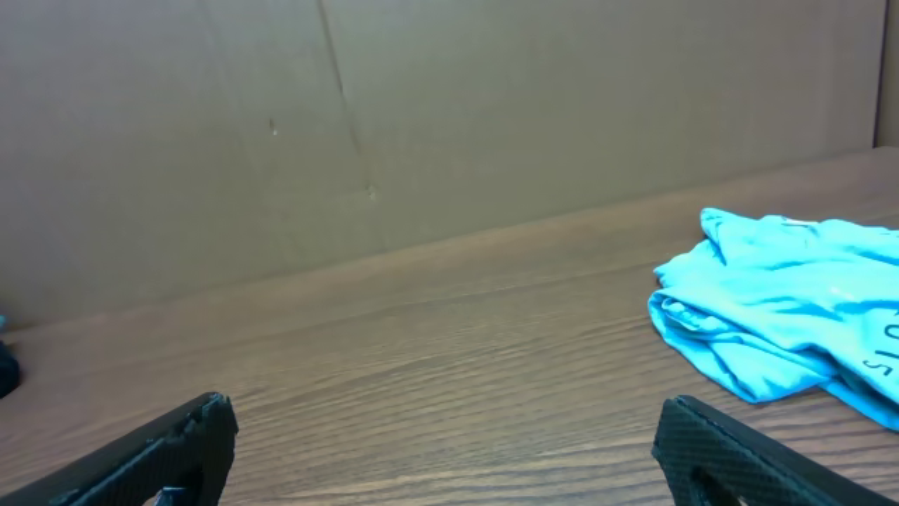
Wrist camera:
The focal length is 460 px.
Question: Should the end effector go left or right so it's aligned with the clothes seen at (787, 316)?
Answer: Right

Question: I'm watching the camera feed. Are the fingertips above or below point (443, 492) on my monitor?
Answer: Above

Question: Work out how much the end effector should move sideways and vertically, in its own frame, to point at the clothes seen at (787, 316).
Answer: Right: 0.239 meters and down: 0.102 meters

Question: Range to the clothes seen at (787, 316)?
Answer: 0.317 meters

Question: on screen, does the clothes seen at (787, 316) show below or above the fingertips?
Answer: Above

